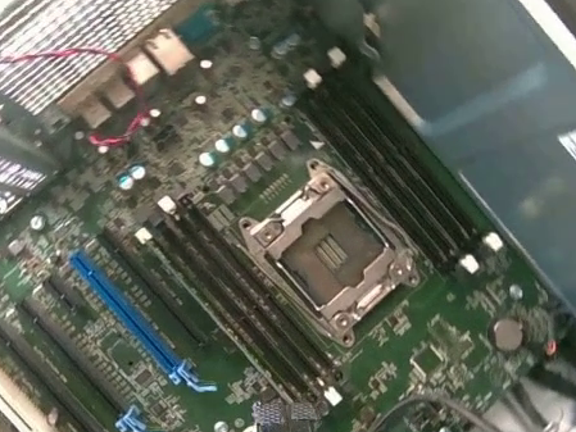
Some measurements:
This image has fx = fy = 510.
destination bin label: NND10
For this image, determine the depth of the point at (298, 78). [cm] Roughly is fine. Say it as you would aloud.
thirty-two centimetres
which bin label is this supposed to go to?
NND10
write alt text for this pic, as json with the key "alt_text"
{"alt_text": "a green circuit board with a metal-framed socket, long dark slots and a bright blue slot inside an open computer case"}
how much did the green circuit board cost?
i can't tell its price from a photo.
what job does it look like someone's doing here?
working on a computer's insides
